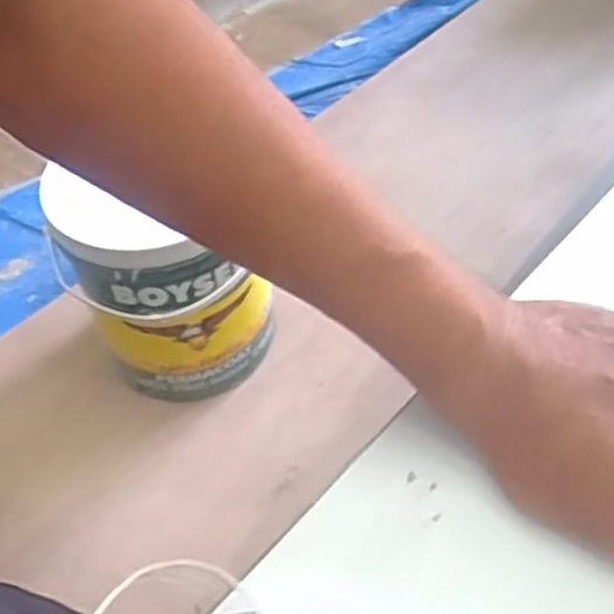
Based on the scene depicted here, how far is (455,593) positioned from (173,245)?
347 millimetres

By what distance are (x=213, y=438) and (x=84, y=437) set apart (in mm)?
114

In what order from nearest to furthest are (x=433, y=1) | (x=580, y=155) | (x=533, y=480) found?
(x=533, y=480) < (x=580, y=155) < (x=433, y=1)

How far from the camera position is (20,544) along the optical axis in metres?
0.629

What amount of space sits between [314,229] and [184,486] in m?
0.456

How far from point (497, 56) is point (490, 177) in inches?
9.09

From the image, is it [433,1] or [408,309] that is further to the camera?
[433,1]

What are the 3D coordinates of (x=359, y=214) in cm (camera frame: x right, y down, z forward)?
(1.9, -3.3, 26.3)

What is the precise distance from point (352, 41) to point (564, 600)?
99.8 centimetres

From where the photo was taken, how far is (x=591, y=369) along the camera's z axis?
0.272 meters

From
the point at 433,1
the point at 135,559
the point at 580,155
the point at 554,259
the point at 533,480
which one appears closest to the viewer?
the point at 533,480

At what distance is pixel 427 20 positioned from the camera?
1.150m

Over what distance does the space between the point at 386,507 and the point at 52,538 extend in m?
0.428

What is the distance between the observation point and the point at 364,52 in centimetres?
109.4

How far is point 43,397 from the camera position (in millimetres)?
726

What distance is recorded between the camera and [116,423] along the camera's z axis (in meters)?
0.707

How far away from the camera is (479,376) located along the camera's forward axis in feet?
0.883

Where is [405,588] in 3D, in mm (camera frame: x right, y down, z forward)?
(35, 97, 274)

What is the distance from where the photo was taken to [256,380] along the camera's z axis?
2.424 feet

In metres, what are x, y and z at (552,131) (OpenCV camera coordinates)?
(0.314, -0.223, 0.930)

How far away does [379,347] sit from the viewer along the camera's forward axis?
11.11 inches

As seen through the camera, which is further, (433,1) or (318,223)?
(433,1)
